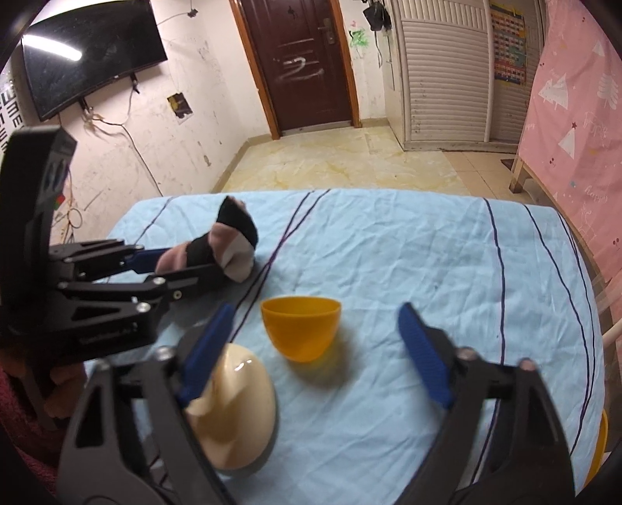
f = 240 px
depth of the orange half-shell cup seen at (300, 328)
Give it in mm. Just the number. 104
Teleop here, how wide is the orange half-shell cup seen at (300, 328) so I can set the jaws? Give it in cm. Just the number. 3.6
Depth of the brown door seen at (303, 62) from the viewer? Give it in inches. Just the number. 67.2
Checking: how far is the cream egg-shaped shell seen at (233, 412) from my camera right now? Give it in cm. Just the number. 9.4
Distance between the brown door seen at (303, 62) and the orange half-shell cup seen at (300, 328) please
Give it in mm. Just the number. 2329
